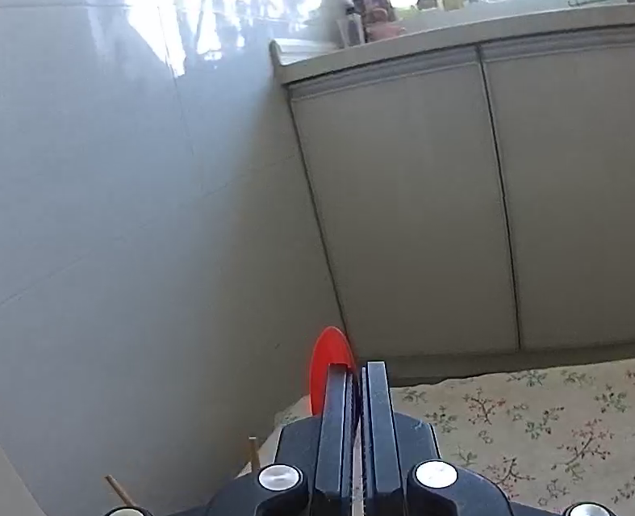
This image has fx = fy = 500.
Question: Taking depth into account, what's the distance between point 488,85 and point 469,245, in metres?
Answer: 0.326 metres.

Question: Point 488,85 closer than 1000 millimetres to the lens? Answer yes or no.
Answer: Yes.

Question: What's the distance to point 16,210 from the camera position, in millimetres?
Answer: 445 millimetres.

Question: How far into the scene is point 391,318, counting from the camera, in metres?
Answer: 1.117 metres.

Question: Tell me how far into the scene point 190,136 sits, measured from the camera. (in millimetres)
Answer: 718 millimetres.

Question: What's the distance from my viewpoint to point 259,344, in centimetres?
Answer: 84.5 centimetres.

